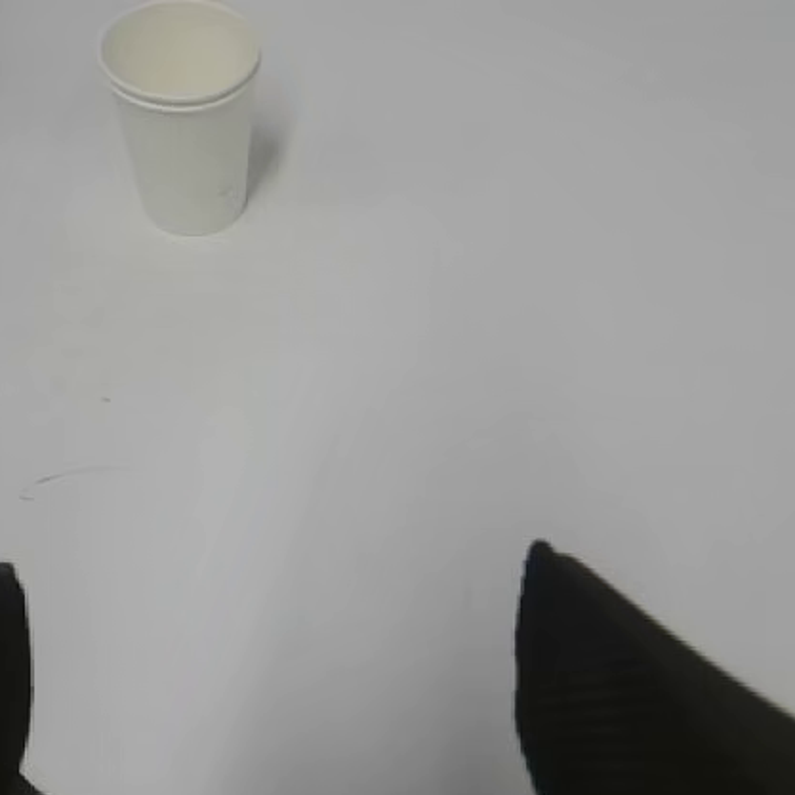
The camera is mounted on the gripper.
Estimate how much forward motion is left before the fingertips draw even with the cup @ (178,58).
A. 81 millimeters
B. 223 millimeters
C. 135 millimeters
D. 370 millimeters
D.
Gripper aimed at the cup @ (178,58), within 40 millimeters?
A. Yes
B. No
B.
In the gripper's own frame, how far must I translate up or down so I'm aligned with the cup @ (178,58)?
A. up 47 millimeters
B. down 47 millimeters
A.
